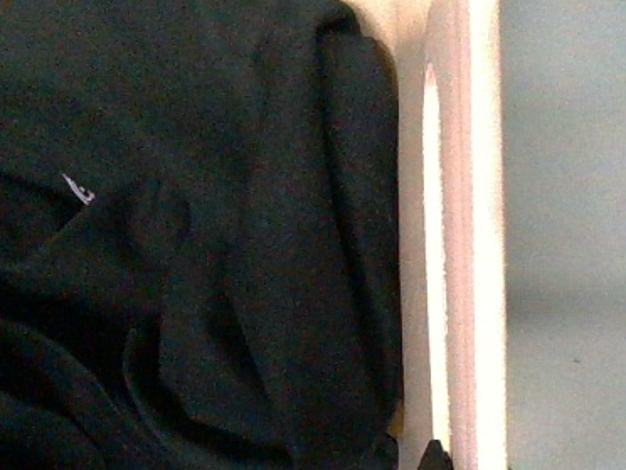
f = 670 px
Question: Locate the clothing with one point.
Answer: (x=153, y=315)

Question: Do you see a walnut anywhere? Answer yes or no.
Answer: No.

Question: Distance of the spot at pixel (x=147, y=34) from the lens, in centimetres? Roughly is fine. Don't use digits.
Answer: Twenty-three centimetres.

